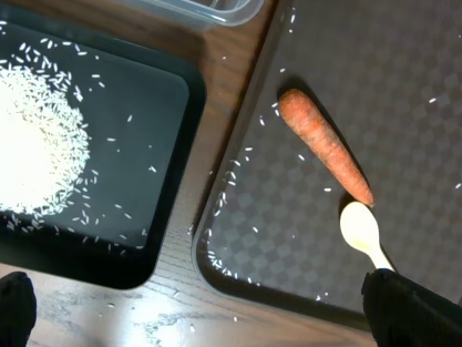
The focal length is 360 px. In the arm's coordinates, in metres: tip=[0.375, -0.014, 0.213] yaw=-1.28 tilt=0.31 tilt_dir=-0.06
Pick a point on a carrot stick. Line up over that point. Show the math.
Carrot stick: pixel (300, 113)
Where the gripper would land: (167, 160)
Offset right in the image ≈ 0.108 m
Offset up in the image ≈ 0.041 m
Image right, in the arm's axes = (cos(yaw), sin(yaw)) = (cos(-1.28), sin(-1.28)) = (0.287, -0.958)
Image up, in the arm's axes = (-sin(yaw), cos(yaw)) = (0.958, 0.287)
Move = offset right × image right + offset up × image up = 0.108 × (0.287, -0.958) + 0.041 × (0.958, 0.287) = (0.070, -0.092) m
Target = tip + move = (0.375, -0.014) + (0.070, -0.092) = (0.445, -0.106) m
Distance to move = √(0.070² + (-0.092)²) = 0.116 m
Lined up already (within 0.02 m)? 0.116 ≥ 0.02, so no
